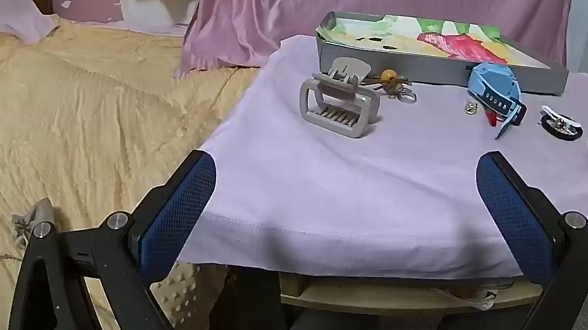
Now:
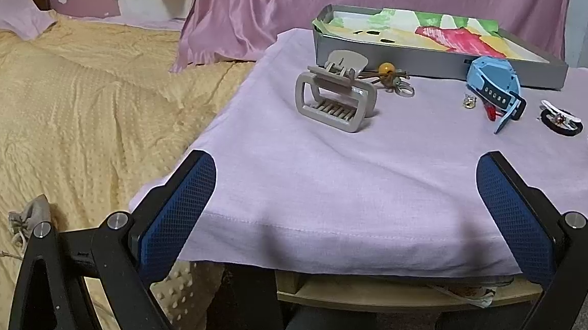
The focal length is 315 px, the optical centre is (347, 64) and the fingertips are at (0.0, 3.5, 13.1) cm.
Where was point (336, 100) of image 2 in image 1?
[339, 106]
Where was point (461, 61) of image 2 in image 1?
[462, 67]
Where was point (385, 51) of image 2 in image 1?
[388, 58]
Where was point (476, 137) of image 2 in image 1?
[477, 143]
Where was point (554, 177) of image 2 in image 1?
[553, 181]
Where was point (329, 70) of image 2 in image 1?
[333, 77]
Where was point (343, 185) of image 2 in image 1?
[346, 189]
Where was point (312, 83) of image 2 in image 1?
[316, 89]
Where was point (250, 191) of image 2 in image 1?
[254, 194]
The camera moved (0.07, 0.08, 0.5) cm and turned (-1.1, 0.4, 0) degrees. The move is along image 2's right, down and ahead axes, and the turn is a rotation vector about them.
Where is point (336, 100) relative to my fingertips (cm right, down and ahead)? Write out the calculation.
Match in image 1: (339, 106)
Lens distortion: small
With the camera's turn undone = (339, 106) rotated by (1.1, -0.4, 0) degrees = (337, 100)
Parallax in x = 337 - 336 = 1 px, too small to triangulate
Depth ≈ 27.5 cm
Right of the camera = (x - centre x) * depth / focal length = (336 - 347) * 27.5 / 315 = -1.0 cm
Down from the camera = (y - centre y) * depth / focal length = (100 - 64) * 27.5 / 315 = 3.1 cm
Offset = (right, down, depth) - fingertips = (-1.0, 3.1, 27.5) - (0.0, 3.5, 13.1) = (-1.0, -0.4, 14.4) cm
Is that point where the fingertips would close? no
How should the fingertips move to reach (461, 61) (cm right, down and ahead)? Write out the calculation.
Match in image 1: (462, 67)
Lens distortion: small
With the camera's turn undone = (462, 67) rotated by (1.1, -0.4, 0) degrees = (460, 61)
Parallax in x = 460 - 461 = -1 px, too small to triangulate
Depth ≈ 34.7 cm
Right of the camera ≈ 13.2 cm
Down from the camera ≈ -0.4 cm
Offset = (right, down, depth) - fingertips = (13.2, -0.4, 34.7) - (0.0, 3.5, 13.1) = (13.2, -3.9, 21.6) cm
Is that point where the fingertips would close? no
